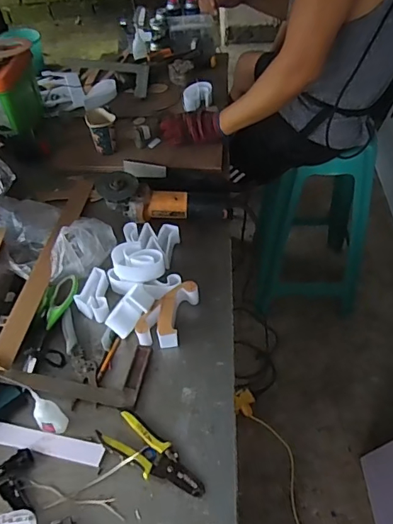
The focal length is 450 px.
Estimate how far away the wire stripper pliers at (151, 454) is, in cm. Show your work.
Edges: (121, 418), (204, 485)
Physical size across the line of sight ~ 15.4 cm
Size in the image = sqrt((204 - 121)**2 + (485 - 418)**2) = 107 px
Distance from the camera = focal length * physical size / size in the image = 450 * 15.4 / 107 = 64.8 cm
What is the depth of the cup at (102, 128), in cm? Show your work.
Edges: (100, 107), (101, 154)
Physical size across the line of sight ~ 11.5 cm
Size in the image = sqrt((101 - 100)**2 + (154 - 107)**2) = 47 px
Distance from the camera = focal length * physical size / size in the image = 450 * 11.5 / 47 = 110.1 cm
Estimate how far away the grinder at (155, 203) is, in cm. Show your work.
Edges: (95, 189), (231, 218)
Physical size across the line of sight ~ 29.7 cm
Size in the image = sqrt((231 - 95)**2 + (218 - 189)**2) = 139 px
Distance from the camera = focal length * physical size / size in the image = 450 * 29.7 / 139 = 96.2 cm
